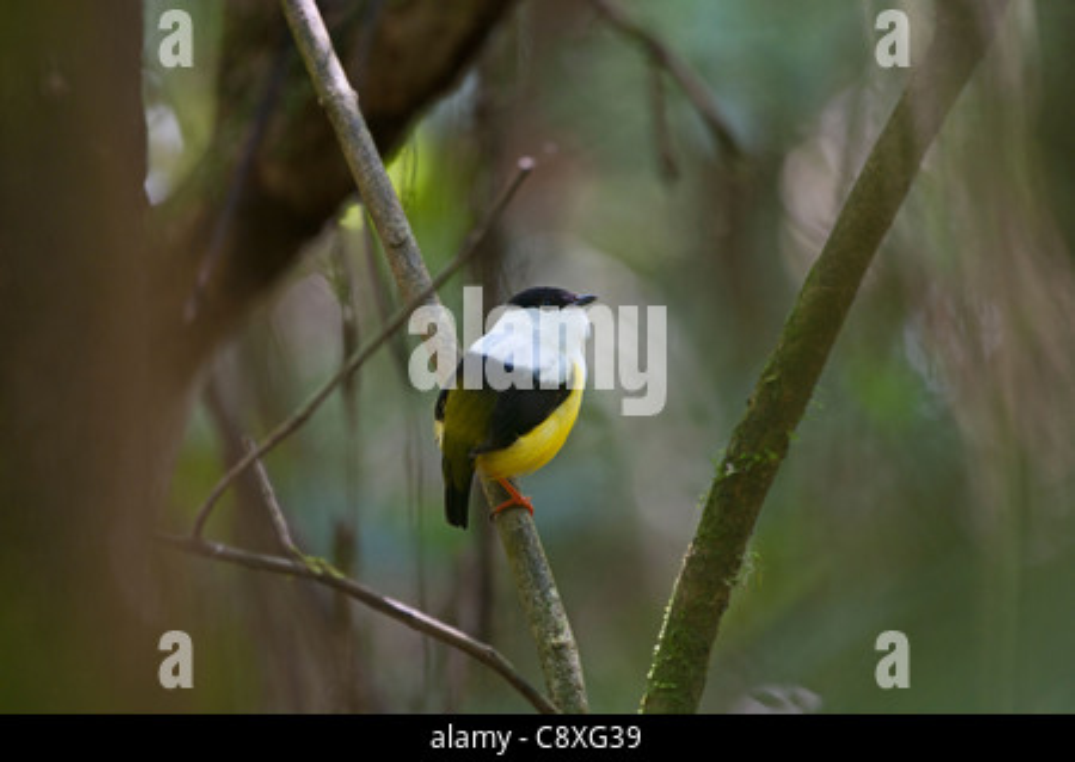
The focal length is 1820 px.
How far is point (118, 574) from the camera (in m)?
0.496
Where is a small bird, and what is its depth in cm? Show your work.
Location: (512, 397)
Opposite edges: (450, 521), (567, 292)
Apparent size = √((567 - 450)² + (521 - 292)²) = 257 px
True size ≈ 10.5 cm
Depth = focal length × true size / apparent size = 1820 × 10.5 / 257 = 74.4 cm
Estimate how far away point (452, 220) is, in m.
0.866
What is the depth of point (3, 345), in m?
0.509
